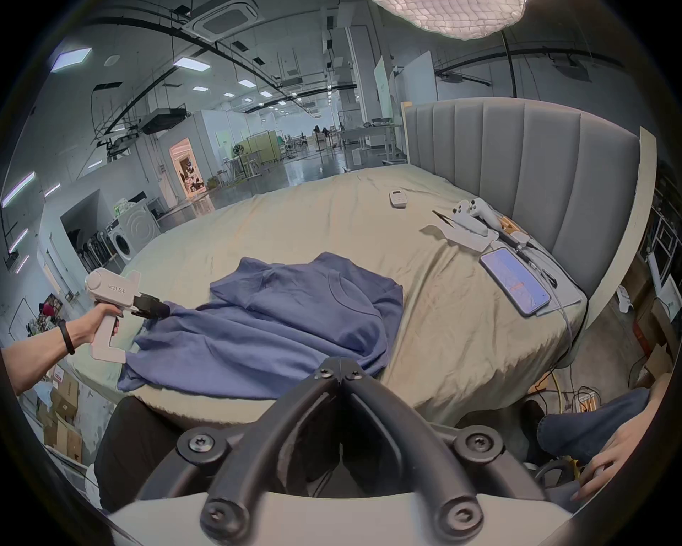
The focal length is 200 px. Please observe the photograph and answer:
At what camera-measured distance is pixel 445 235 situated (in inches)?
16.69

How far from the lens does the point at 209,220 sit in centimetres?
93.1

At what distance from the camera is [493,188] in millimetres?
470

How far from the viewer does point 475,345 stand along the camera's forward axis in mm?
231

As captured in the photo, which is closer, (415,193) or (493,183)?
(493,183)

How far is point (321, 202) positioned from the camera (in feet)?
2.441

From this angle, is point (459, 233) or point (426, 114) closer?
point (459, 233)

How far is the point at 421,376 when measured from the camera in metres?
0.220

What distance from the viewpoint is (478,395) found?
0.198 m

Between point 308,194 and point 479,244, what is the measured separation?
71.6 cm

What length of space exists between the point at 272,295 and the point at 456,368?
1.027ft

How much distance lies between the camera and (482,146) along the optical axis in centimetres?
44.5

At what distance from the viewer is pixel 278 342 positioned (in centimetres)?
26.7

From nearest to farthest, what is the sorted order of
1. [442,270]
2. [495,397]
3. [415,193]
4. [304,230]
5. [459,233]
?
[495,397] < [442,270] < [459,233] < [304,230] < [415,193]

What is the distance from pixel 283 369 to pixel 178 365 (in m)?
0.223

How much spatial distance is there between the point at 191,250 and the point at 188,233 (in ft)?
1.104

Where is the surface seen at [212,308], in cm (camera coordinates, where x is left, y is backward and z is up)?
(27.2, -36.6, -7.3)

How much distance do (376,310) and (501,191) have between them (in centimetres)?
53.6

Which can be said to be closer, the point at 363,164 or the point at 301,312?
the point at 301,312

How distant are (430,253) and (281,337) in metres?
0.329

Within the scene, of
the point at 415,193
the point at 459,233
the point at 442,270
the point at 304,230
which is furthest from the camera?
the point at 415,193

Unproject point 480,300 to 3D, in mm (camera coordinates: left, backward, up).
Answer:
(-235, -287, -46)

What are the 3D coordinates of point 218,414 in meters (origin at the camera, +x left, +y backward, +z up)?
(0.173, -0.204, -0.199)
